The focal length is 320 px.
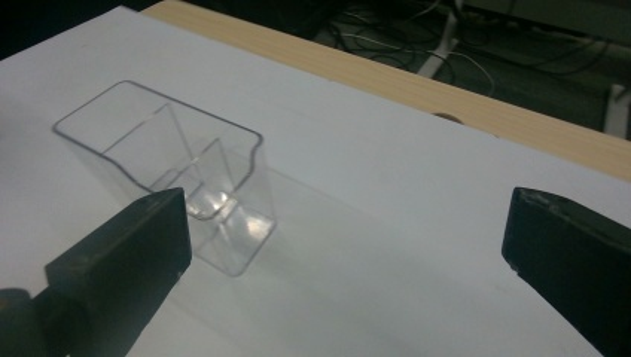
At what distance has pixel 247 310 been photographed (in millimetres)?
233

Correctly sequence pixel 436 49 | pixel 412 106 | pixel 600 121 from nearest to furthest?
1. pixel 412 106
2. pixel 600 121
3. pixel 436 49

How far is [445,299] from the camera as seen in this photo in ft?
0.778

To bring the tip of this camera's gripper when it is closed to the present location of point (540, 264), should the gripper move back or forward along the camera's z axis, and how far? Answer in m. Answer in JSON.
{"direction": "back", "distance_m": 0.037}

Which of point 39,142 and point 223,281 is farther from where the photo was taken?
point 39,142

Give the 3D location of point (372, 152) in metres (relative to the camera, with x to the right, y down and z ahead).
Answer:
(0.058, -0.026, 0.326)

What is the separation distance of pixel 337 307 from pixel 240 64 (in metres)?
0.328

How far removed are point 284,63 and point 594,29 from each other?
1382 millimetres

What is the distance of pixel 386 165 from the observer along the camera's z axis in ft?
1.034

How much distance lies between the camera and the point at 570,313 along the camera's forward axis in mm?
70

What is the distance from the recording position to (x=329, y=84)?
0.395 metres

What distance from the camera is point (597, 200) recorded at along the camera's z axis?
0.946ft

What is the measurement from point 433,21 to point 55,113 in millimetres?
1880

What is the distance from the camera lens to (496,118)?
1.267 feet

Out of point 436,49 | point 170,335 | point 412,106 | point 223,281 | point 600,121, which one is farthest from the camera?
point 436,49

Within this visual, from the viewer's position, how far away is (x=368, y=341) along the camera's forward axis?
8.68 inches

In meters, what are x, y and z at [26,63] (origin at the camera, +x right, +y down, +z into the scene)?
(-0.386, -0.153, 0.430)

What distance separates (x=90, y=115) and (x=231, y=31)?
35.3cm

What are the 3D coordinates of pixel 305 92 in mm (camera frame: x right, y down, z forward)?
(-11, -101, 385)

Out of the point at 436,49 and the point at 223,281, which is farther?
the point at 436,49

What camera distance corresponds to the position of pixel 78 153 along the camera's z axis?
0.705 feet

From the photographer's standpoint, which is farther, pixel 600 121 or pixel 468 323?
pixel 600 121

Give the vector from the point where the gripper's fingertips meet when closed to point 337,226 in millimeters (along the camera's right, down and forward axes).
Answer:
(10, 35, 162)

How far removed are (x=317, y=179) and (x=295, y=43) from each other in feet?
0.918

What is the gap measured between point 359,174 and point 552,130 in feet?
0.819

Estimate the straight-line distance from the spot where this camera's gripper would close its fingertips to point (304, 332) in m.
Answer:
0.151

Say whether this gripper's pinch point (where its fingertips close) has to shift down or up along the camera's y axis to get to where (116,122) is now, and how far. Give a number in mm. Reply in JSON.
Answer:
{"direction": "up", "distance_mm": 46}
